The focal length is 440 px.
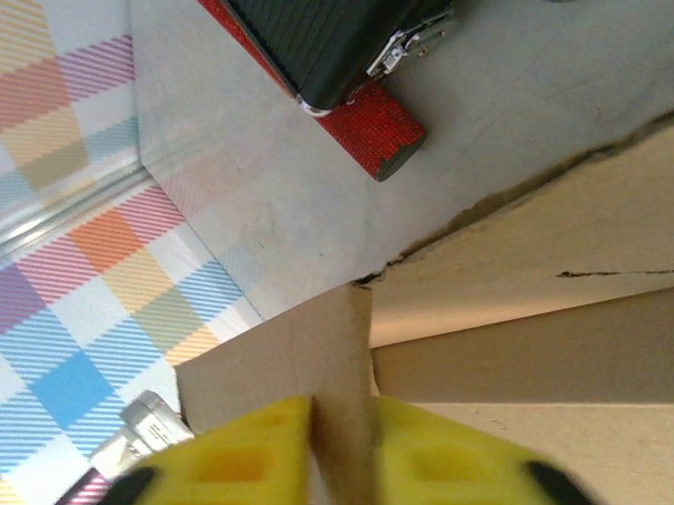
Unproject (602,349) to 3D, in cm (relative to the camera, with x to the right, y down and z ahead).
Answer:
(12.6, 4.6, 20.8)

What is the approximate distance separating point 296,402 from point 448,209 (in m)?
0.211

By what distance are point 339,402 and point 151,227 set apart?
0.778 meters

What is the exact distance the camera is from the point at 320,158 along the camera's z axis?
0.345m

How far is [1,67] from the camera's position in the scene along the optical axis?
408mm

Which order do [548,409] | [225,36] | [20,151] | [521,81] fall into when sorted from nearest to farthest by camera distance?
[521,81], [548,409], [225,36], [20,151]

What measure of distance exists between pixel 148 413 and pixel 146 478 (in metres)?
0.235

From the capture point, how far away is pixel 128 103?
591 mm

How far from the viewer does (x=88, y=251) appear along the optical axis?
732 mm

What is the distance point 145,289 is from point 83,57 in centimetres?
40.0

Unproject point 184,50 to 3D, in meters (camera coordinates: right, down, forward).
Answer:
(-0.141, -0.188, 0.403)

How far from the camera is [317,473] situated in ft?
0.291

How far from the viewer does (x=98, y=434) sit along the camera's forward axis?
2.199 feet

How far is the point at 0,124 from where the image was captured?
471 mm

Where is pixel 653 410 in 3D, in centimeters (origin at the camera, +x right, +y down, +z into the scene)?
(13.9, 7.0, 19.3)

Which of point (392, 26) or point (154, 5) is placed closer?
point (392, 26)

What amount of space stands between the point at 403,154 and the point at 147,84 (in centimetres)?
41.0

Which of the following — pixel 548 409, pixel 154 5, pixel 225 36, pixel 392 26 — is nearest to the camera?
pixel 392 26

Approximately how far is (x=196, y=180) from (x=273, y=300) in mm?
203

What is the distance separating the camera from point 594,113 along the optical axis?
7.11 inches

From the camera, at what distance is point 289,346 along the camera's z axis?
108mm

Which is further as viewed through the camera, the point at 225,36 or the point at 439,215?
the point at 225,36

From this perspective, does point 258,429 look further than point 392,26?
No
